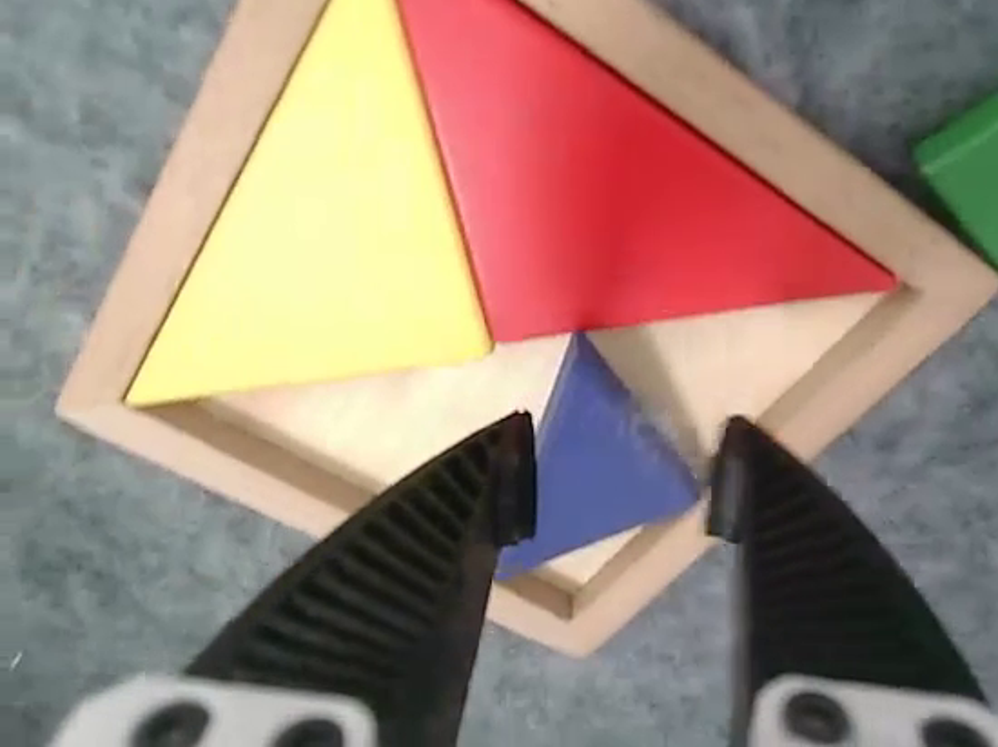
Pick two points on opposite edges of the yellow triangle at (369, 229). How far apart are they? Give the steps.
Physical size: about 3.9 cm
Edges: (246, 166), (472, 282)
Size in pixels = sqrt((472 - 246)^2 + (282 - 166)^2) = 254 px
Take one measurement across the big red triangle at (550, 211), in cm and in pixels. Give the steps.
Physical size: about 4.3 cm
Edges: (484, 302), (639, 92)
Size in pixels = sqrt((639 - 484)^2 + (302 - 92)^2) = 261 px
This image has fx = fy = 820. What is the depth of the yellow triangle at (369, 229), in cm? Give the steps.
Distance from the camera = focal length * physical size / size in pixels = 820 * 3.9 / 254 = 12.6 cm
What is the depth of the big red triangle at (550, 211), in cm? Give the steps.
Distance from the camera = focal length * physical size / size in pixels = 820 * 4.3 / 261 = 13.5 cm
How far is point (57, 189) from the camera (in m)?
0.14
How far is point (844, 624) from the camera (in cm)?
8.7
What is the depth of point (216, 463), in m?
0.16
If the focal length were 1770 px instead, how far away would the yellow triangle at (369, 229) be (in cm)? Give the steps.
Distance from the camera = focal length * physical size / size in pixels = 1770 * 3.9 / 254 = 27.2 cm
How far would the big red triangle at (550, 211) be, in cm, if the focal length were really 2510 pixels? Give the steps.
Distance from the camera = focal length * physical size / size in pixels = 2510 * 4.3 / 261 = 41.4 cm
